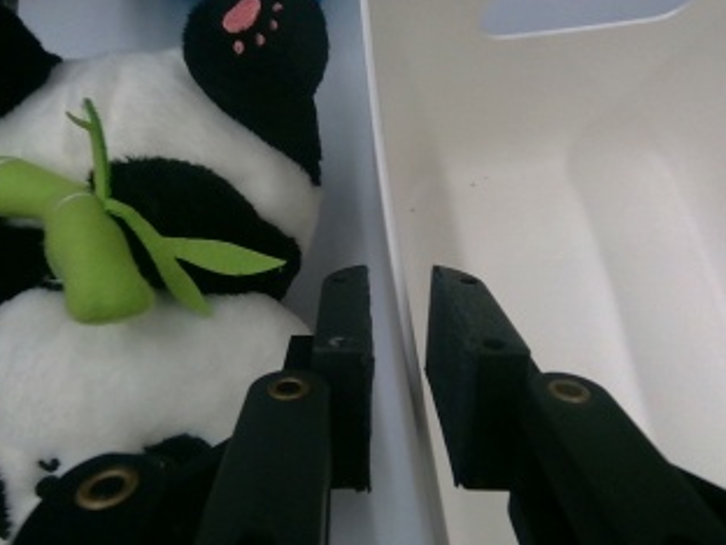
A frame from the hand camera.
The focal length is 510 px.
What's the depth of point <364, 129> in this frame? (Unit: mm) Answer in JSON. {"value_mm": 291}
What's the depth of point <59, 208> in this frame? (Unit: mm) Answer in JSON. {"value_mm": 137}
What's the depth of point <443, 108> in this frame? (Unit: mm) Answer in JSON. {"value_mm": 226}
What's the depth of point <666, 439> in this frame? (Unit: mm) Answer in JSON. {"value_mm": 216}
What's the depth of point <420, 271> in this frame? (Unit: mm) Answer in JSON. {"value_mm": 239}
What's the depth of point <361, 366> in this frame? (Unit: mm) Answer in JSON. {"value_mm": 76}
